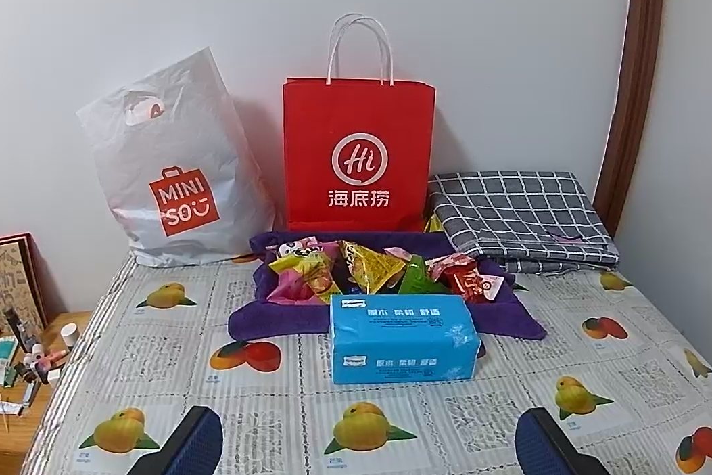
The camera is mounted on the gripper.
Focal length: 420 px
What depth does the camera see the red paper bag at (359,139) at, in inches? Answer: 23 inches
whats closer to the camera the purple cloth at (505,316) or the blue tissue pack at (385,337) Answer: The blue tissue pack
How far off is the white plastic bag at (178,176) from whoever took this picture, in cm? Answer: 53 centimetres
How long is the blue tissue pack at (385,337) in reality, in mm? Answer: 153 millimetres
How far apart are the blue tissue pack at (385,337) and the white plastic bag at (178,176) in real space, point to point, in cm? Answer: 38 centimetres
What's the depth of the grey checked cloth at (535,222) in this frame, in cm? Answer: 71 centimetres
